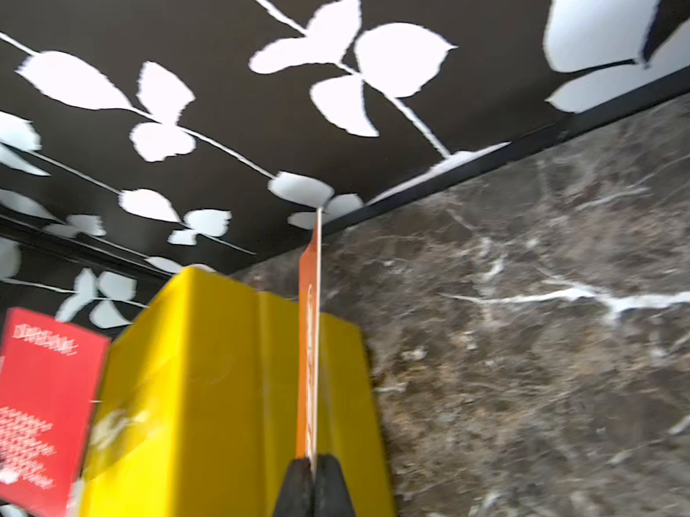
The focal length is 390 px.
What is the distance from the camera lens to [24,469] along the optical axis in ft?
0.943

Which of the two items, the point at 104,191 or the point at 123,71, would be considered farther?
the point at 104,191

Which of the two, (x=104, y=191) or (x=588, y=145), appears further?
(x=104, y=191)

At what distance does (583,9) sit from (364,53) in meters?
0.155

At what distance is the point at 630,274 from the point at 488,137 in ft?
0.578

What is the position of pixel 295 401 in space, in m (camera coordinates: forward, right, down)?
(0.337, -0.044, 0.114)

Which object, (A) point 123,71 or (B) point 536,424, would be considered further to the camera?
(A) point 123,71

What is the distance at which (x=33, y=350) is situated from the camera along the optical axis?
297 mm

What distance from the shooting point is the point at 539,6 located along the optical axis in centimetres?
28.8

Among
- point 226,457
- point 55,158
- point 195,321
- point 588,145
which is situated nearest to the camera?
point 226,457

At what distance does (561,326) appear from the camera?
12.87 inches

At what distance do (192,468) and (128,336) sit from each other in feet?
0.575

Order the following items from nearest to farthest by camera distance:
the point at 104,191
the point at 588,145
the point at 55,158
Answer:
the point at 588,145 → the point at 55,158 → the point at 104,191

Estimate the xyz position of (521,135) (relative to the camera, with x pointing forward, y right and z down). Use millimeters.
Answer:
(408, 172, -114)

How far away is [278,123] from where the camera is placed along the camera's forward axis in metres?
0.413

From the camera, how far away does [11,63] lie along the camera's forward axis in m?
0.360

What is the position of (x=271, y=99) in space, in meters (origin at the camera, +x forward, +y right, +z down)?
(0.380, -0.075, -0.147)

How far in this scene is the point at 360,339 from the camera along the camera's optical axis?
45.2 cm

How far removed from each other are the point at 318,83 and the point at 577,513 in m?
0.367

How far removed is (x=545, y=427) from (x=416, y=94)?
277 millimetres

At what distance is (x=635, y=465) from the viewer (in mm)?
273

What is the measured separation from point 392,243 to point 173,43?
29.9 cm

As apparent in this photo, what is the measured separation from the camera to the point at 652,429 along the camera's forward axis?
0.896 feet
